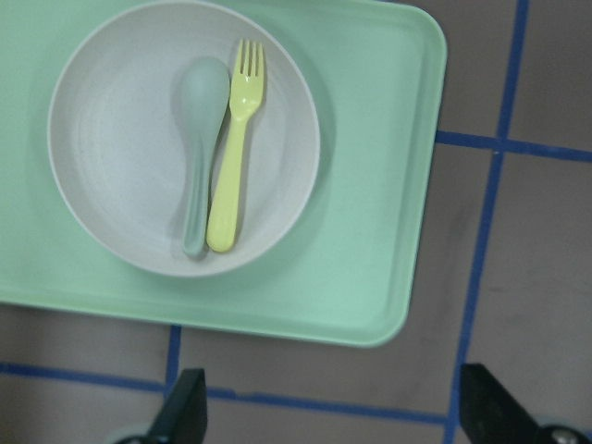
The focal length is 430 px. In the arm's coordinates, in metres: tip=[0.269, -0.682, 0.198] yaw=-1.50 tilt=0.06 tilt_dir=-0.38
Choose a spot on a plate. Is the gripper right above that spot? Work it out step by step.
Plate: pixel (117, 150)
Spot straight below the gripper: (308, 282)
Gap right in the image ≈ -0.148 m
Gap up in the image ≈ 0.111 m
Image right, in the arm's axes = (cos(yaw), sin(yaw)) = (cos(-1.50), sin(-1.50)) = (0.071, -0.997)
Image up, in the arm's axes = (-sin(yaw), cos(yaw)) = (0.997, 0.071)
Move = gap right × image right + gap up × image up = -0.148 × (0.071, -0.997) + 0.111 × (0.997, 0.071) = (0.100, 0.155) m
New position = tip + move = (0.269, -0.682) + (0.100, 0.155) = (0.369, -0.527) m
Distance to move = √(0.100² + 0.155²) = 0.184 m
Lined up (within 0.02 m)? 0.184 ≥ 0.02, so no
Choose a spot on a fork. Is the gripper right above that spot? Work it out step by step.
Fork: pixel (247, 85)
Spot straight below the gripper: (308, 282)
Gap right in the image ≈ -0.043 m
Gap up in the image ≈ 0.156 m
Image right, in the arm's axes = (cos(yaw), sin(yaw)) = (cos(-1.50), sin(-1.50)) = (0.071, -0.997)
Image up, in the arm's axes = (-sin(yaw), cos(yaw)) = (0.997, 0.071)
Move = gap right × image right + gap up × image up = -0.043 × (0.071, -0.997) + 0.156 × (0.997, 0.071) = (0.152, 0.054) m
New position = tip + move = (0.269, -0.682) + (0.152, 0.054) = (0.421, -0.628) m
Distance to move = √(0.152² + 0.054²) = 0.161 m
Lined up (within 0.02 m)? 0.161 ≥ 0.02, so no
